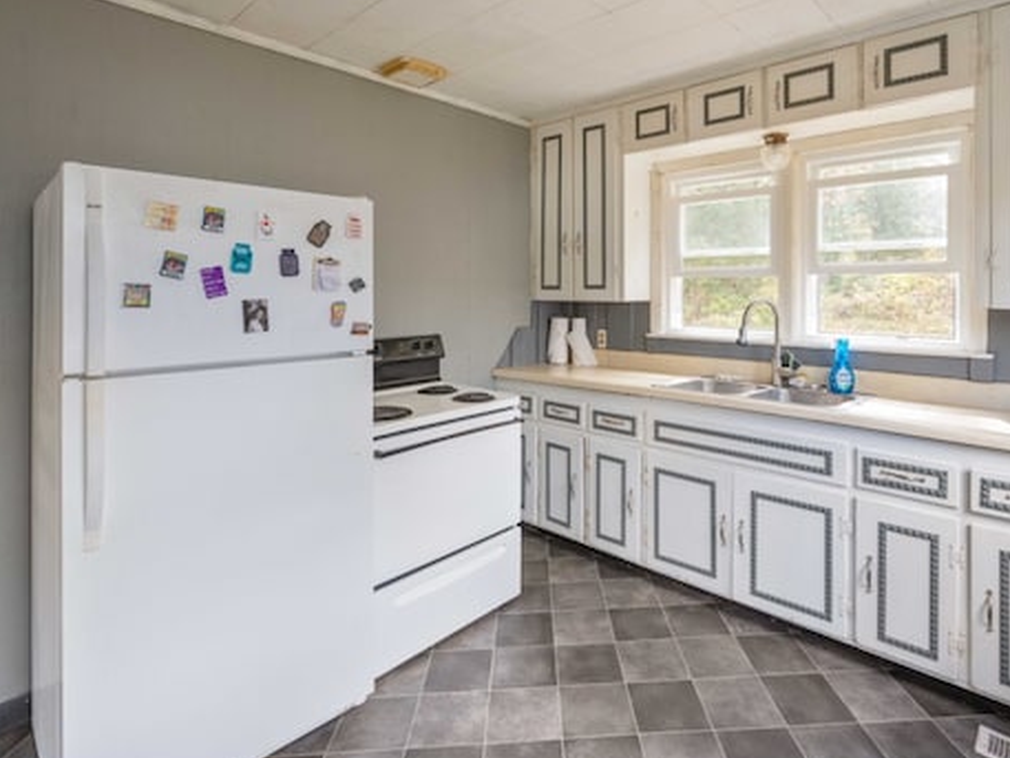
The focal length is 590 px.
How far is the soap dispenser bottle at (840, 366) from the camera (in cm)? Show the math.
Edges: (842, 337), (841, 395)
Actual span ~ 24.7 cm
Span in the image = sqrt((842 - 841)**2 + (395 - 337)**2) = 58 px
Depth = focal length * actual span / span in the image = 590 * 24.7 / 58 = 251.3 cm
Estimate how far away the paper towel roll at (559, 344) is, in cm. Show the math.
Edges: (558, 316), (557, 365)
Actual span ~ 28.9 cm
Span in the image = sqrt((558 - 557)**2 + (365 - 316)**2) = 49 px
Depth = focal length * actual span / span in the image = 590 * 28.9 / 49 = 348.0 cm
